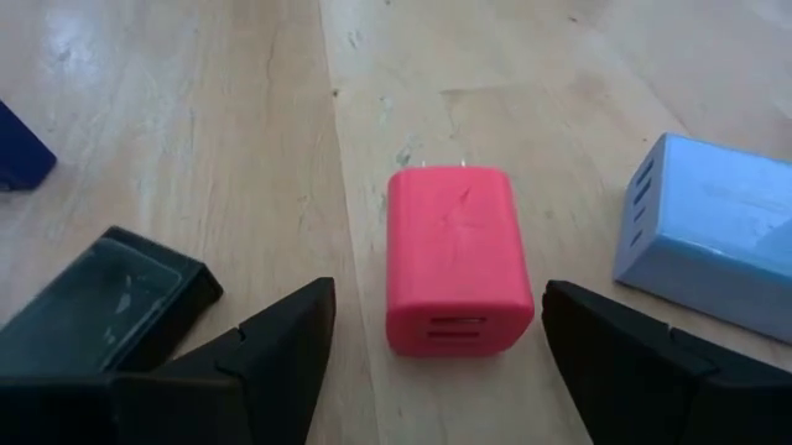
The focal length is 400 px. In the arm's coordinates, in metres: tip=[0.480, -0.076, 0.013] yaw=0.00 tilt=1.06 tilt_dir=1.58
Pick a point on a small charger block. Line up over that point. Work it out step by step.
Small charger block: pixel (460, 258)
Spot straight below the gripper: (436, 292)
Error right in the picture ~ 0.003 m
Error up in the picture ~ -0.007 m (measured parallel to the ground, though from here the point appears above the landing spot)
Picture right, in the arm's axes = (cos(yaw), sin(yaw)) = (cos(0.00), sin(0.00)) = (1.000, 0.000)
Picture up, in the arm's axes = (-sin(yaw), cos(yaw)) = (0.000, 1.000)
Move = error right * picture right + error up * picture up = 0.003 * (1.000, 0.000) + (-0.007) * (0.000, 1.000) = (0.003, -0.007) m
Target = tip + move = (0.480, -0.076) + (0.003, -0.007) = (0.483, -0.083) m
Length of the move = sqrt(0.003**2 + (-0.007)**2) = 0.008 m
Lined up before the move (within 0.02 m)? 0.008 < 0.02, so yes
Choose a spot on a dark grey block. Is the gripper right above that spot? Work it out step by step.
Dark grey block: pixel (92, 303)
Spot straight below the gripper: (436, 292)
Error right in the picture ~ -0.085 m
Error up in the picture ~ -0.009 m
Picture right, in the arm's axes = (cos(yaw), sin(yaw)) = (cos(0.00), sin(0.00)) = (1.000, 0.000)
Picture up, in the arm's axes = (-sin(yaw), cos(yaw)) = (0.000, 1.000)
Move = error right * picture right + error up * picture up = -0.085 * (1.000, 0.000) + (-0.009) * (0.000, 1.000) = (-0.085, -0.009) m
Target = tip + move = (0.480, -0.076) + (-0.085, -0.009) = (0.395, -0.085) m
Length of the move = sqrt((-0.085)**2 + (-0.009)**2) = 0.085 m
Lined up (within 0.02 m)? 0.085 >= 0.02, so no
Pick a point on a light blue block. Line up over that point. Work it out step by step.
Light blue block: pixel (717, 252)
Spot straight below the gripper: (436, 292)
Error right in the picture ~ 0.066 m
Error up in the picture ~ 0.000 m
Picture right, in the arm's axes = (cos(yaw), sin(yaw)) = (cos(0.00), sin(0.00)) = (1.000, 0.000)
Picture up, in the arm's axes = (-sin(yaw), cos(yaw)) = (0.000, 1.000)
Move = error right * picture right + error up * picture up = 0.066 * (1.000, 0.000) + 0.000 * (0.000, 1.000) = (0.066, 0.000) m
Target = tip + move = (0.480, -0.076) + (0.066, 0.000) = (0.546, -0.076) m
Length of the move = sqrt(0.066**2 + 0.000**2) = 0.066 m
Lined up before the move (within 0.02 m)? 0.066 >= 0.02, so no
